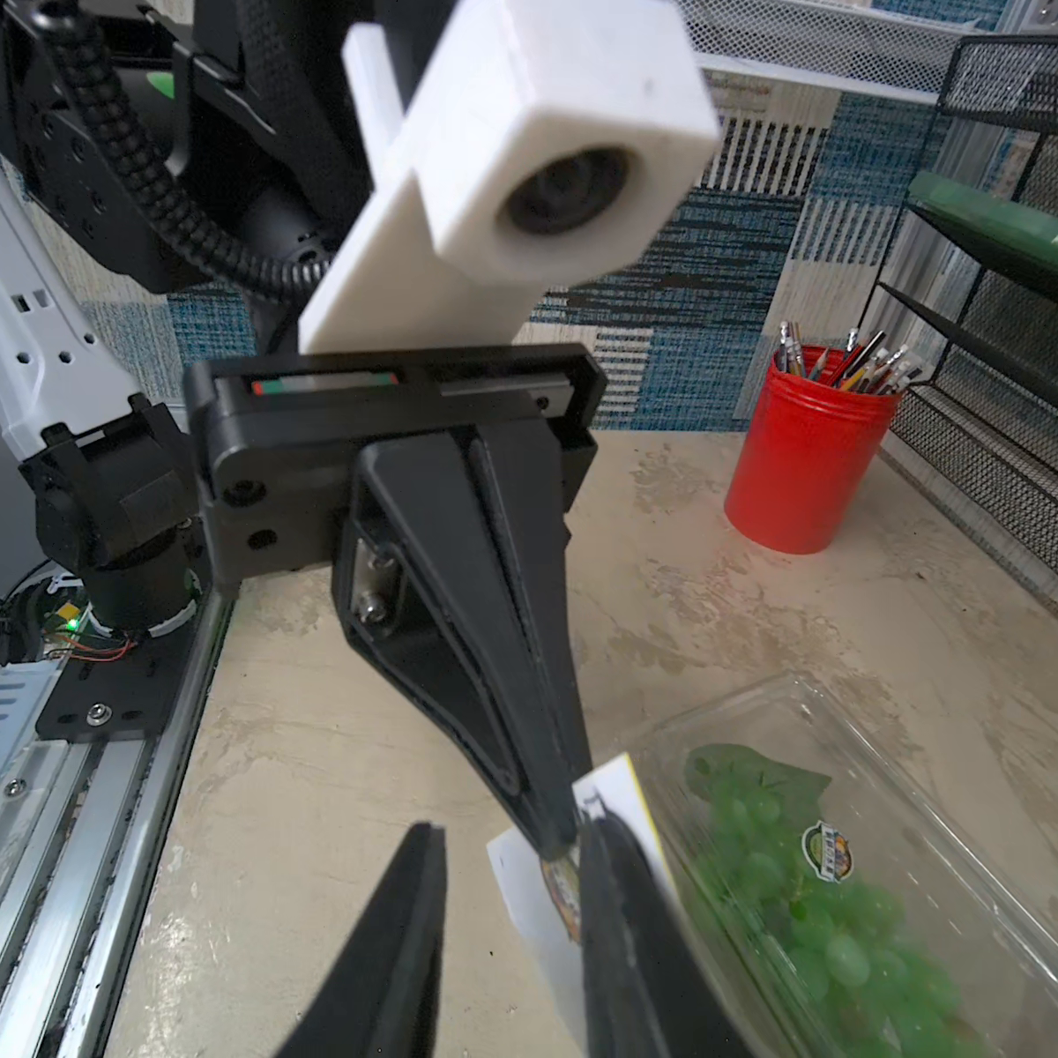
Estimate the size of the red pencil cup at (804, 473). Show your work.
Actual size ≈ 15.0 cm
Edges: (779, 550), (833, 389)
Apparent size = √((833 − 779)² + (550 − 389)²) = 170 px
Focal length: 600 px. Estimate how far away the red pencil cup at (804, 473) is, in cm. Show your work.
Distance from the camera = focal length × actual size ÷ apparent size = 600 × 15.0 ÷ 170 = 52.9 cm
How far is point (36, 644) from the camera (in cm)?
41.0
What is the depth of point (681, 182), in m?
0.09
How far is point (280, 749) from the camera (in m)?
0.37
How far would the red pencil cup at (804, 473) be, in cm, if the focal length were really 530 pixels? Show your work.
Distance from the camera = focal length × actual size ÷ apparent size = 530 × 15.0 ÷ 170 = 46.8 cm
